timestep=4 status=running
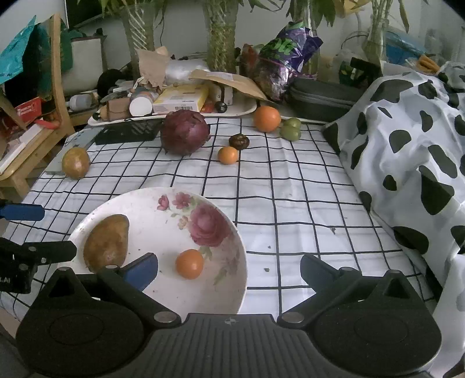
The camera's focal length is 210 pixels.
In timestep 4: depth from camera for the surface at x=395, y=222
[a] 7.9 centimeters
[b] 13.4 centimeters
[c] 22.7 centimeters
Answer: c
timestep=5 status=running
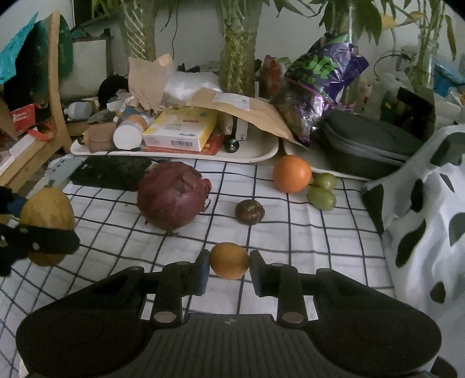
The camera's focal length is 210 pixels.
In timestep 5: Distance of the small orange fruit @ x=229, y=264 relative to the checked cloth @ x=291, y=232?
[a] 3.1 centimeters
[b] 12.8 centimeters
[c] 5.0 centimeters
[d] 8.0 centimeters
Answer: b
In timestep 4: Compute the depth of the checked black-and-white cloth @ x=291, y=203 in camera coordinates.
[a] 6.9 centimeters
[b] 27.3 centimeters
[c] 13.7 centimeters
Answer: b
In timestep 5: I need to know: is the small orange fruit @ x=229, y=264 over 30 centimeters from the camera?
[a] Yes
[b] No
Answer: b
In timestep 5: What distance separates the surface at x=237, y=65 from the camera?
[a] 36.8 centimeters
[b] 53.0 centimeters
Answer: a
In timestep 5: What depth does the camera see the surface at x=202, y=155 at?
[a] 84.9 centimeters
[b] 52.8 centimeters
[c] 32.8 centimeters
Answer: c
